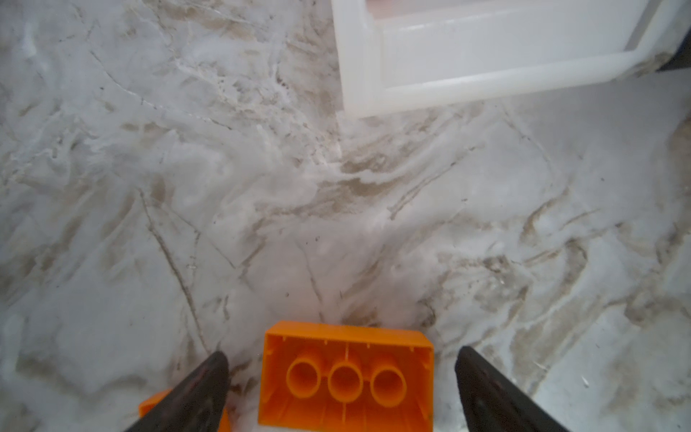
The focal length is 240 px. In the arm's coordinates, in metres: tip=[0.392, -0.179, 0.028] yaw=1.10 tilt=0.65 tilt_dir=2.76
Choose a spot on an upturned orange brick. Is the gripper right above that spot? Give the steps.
Upturned orange brick: at (347, 382)
Where the gripper would land: (339, 368)
Gap right in the picture ≈ 0.004 m
Gap up in the picture ≈ -0.005 m
Picture right, in the arm's axes = (cos(yaw), sin(yaw)) = (cos(1.10), sin(1.10)) = (0.454, 0.891)
Picture up, in the arm's axes = (-sin(yaw), cos(yaw)) = (-0.891, 0.454)
Move = gap right × picture right + gap up × picture up = 0.004 × (0.454, 0.891) + (-0.005) × (-0.891, 0.454) = (0.006, 0.001) m
Goal = tip + move = (0.392, -0.179) + (0.006, 0.001) = (0.398, -0.178) m
Distance to move = √(0.006² + 0.001²) = 0.006 m
Lined up (within 0.02 m)? 0.006 < 0.02, so yes
